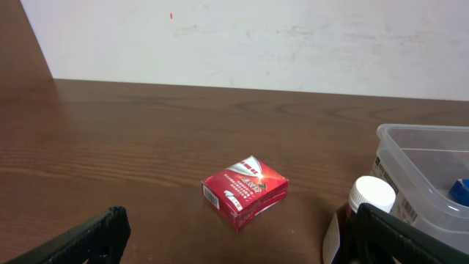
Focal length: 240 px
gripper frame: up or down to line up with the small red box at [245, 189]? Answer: down
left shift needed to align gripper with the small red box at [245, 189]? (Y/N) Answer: N
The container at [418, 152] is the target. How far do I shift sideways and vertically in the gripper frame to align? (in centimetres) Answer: 23.3 to the right, then 8.4 down
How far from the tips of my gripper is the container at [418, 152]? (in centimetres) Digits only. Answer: 31.1
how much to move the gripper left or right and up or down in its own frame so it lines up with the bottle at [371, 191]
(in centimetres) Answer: 10.6 to the right, then 4.9 down
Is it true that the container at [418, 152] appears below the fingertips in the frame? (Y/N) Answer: N
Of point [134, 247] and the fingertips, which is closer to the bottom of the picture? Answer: point [134, 247]
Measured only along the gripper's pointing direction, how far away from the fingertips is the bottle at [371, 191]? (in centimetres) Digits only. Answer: 7.4
